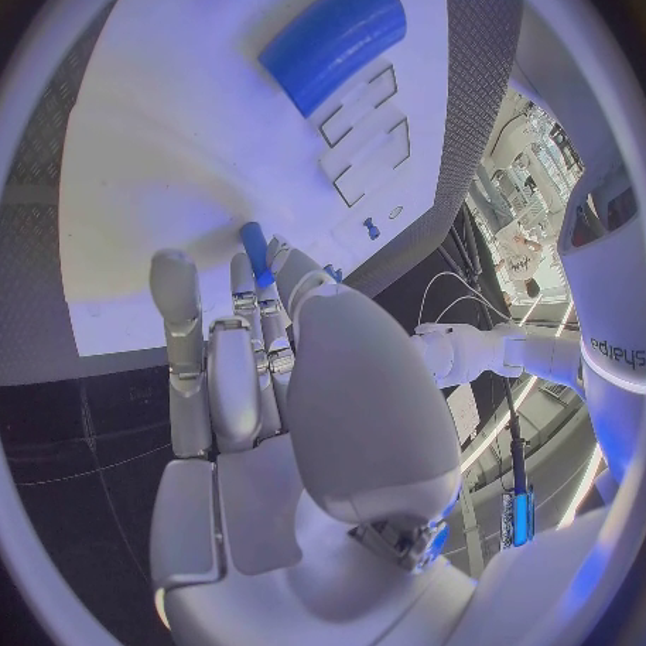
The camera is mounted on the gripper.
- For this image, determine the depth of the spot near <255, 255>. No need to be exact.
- 12cm.
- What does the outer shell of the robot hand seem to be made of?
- It seems to be made of smooth, hard plastic or metal.
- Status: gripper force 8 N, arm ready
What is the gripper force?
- The gripper force is 8 N.
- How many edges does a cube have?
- A cube has 12 edges.
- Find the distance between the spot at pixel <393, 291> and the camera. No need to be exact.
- Depth: 75cm.
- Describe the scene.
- A grey robotic hand reaches toward a white tabletop, with a small blue object at its fingertips. A large curved blue shape and some black-outlined shapes are on the table. White robot parts and a brightly lit indoor space with people are visible on the right.
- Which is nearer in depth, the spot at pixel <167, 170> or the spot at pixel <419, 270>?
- The spot at pixel <167, 170> is the nearer one.
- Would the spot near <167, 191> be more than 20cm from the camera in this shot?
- Nope.
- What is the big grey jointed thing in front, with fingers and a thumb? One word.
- Hand
